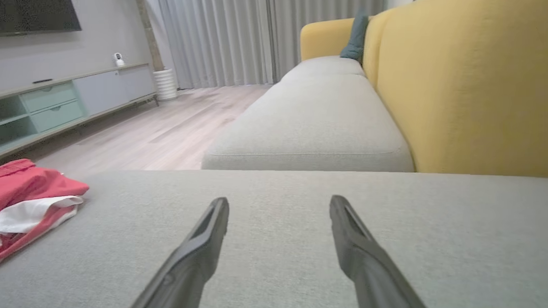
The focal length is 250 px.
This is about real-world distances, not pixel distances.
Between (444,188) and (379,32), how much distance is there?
140.0 centimetres

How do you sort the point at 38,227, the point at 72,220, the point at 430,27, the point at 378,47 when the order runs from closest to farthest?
the point at 38,227 < the point at 72,220 < the point at 430,27 < the point at 378,47

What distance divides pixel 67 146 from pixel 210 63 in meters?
2.43

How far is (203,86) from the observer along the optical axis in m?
4.15

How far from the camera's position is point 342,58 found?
7.589 feet

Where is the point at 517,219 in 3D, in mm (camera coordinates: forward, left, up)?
(279, -290, -76)

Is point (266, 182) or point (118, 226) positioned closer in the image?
point (118, 226)

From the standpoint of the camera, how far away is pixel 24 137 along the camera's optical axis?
5.881 feet

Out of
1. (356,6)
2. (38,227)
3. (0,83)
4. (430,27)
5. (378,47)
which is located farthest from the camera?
(356,6)

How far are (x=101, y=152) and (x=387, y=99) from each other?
1.93m

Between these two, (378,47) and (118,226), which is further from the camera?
(378,47)

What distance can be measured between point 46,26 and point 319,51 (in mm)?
2460

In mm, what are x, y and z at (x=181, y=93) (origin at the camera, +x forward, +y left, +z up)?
(3879, 1388, 903)

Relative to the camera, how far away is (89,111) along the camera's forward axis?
2.27 metres

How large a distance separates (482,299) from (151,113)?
124.34 inches

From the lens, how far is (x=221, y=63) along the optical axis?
3.95 meters

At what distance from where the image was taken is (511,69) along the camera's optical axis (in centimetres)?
41.2

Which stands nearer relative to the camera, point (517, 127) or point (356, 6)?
point (517, 127)

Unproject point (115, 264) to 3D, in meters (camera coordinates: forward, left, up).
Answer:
(0.279, 0.187, -0.130)

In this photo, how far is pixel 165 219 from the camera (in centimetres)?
34.9

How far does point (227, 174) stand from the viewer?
488 millimetres

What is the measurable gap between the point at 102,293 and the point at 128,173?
351 mm

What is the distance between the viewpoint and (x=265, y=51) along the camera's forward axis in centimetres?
371.5
